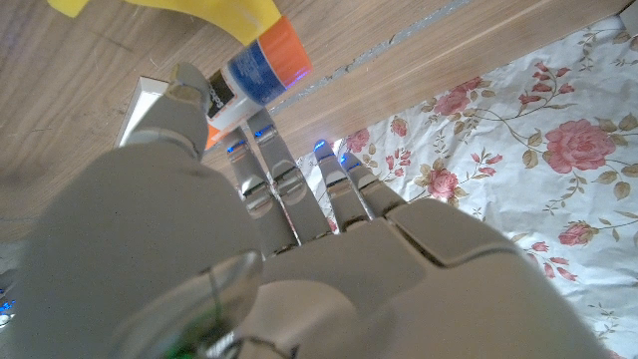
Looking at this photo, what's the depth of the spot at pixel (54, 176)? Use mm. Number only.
327
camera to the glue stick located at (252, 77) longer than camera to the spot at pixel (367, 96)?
no
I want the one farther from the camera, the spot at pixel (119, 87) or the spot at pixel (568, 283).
spot at pixel (568, 283)
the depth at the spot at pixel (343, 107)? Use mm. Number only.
399
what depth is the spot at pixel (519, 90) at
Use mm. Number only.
409
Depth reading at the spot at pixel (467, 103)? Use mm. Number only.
443
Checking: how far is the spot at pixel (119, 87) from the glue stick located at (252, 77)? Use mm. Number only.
187
